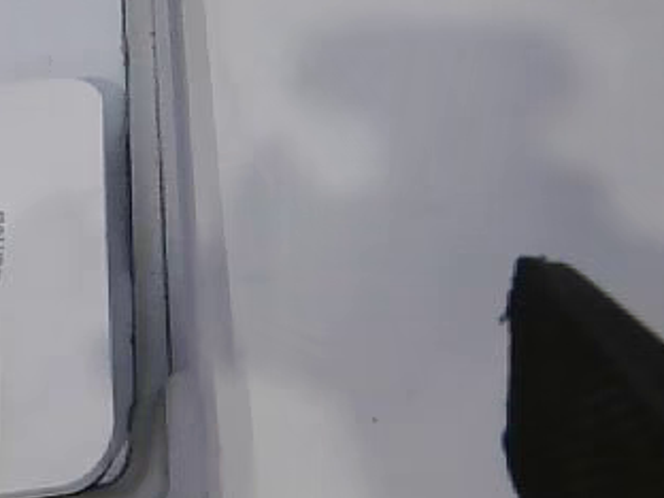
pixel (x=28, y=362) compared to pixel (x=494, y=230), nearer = pixel (x=28, y=362)
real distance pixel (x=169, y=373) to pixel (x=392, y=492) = 7.3 centimeters
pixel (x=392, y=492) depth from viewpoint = 31.5 centimeters
